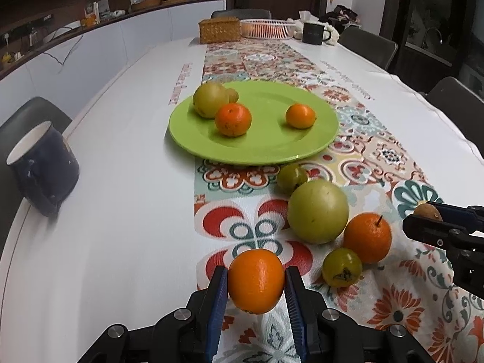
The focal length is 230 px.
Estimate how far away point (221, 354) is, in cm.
12.8
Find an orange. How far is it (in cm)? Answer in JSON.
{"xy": [255, 273], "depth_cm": 10.3}
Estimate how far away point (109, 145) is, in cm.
26.4
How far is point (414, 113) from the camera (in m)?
0.363
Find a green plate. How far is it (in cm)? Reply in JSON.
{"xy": [269, 141], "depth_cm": 25.0}
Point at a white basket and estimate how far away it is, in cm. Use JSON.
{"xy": [251, 28], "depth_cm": 68.5}
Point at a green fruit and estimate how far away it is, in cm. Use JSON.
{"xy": [317, 206], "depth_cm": 15.3}
